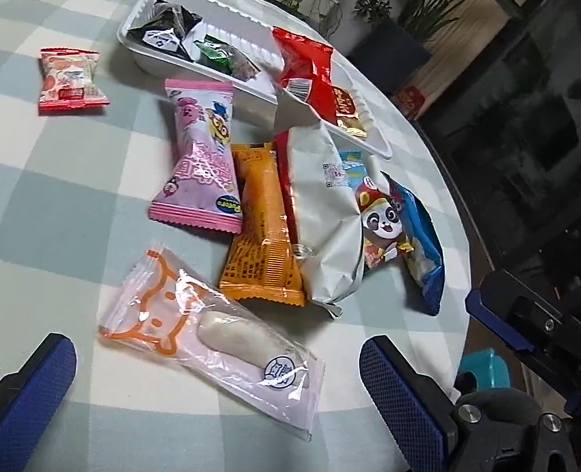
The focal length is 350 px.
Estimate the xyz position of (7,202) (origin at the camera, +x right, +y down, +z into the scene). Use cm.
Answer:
(-12.7, -1.6, 11.9)

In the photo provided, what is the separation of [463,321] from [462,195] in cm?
235.5

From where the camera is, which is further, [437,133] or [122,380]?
[437,133]

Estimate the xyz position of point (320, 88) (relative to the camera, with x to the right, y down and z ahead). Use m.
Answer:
(0.034, -0.139, 0.311)

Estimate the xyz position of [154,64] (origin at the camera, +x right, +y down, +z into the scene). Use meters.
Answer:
(-0.090, -0.122, 0.208)

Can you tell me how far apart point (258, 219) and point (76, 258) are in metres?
0.09

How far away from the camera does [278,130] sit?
23.4 cm

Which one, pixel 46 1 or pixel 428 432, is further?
pixel 46 1

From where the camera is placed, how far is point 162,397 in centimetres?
12.0

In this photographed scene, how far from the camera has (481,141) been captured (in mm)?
2484

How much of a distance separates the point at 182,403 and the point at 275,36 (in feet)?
1.14

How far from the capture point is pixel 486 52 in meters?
2.19

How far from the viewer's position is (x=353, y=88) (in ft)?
1.32

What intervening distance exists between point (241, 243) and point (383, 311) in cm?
12.4

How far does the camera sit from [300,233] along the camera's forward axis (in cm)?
18.4

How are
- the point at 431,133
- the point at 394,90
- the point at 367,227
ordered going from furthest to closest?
the point at 431,133 > the point at 394,90 > the point at 367,227

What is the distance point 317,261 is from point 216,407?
3.25 inches

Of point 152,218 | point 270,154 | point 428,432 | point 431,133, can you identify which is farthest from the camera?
point 431,133

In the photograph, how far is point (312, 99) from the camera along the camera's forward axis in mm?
310

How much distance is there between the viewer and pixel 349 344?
0.657 ft

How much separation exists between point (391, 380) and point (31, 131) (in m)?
0.20

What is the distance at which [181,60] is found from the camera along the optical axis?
0.690 feet

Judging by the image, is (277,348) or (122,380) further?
(277,348)
